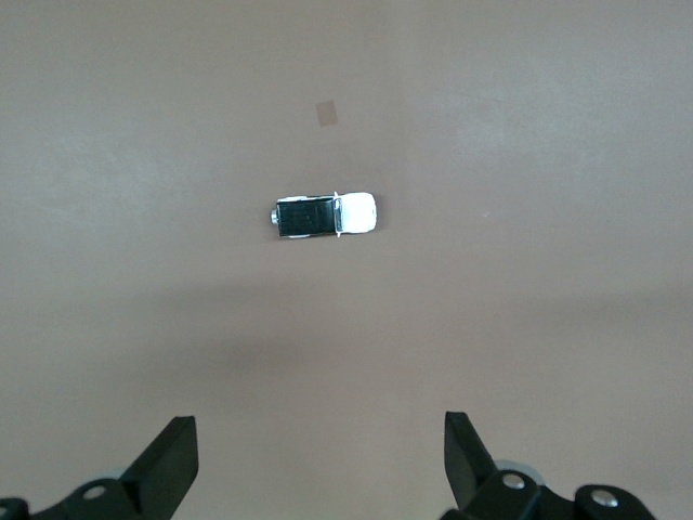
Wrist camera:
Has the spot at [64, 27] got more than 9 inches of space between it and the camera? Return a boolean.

True

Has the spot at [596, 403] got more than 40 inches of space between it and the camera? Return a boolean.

False

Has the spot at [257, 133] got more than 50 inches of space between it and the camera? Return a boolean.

False

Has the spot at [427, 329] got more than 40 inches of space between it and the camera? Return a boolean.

False

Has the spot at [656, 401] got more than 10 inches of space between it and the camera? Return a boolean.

True

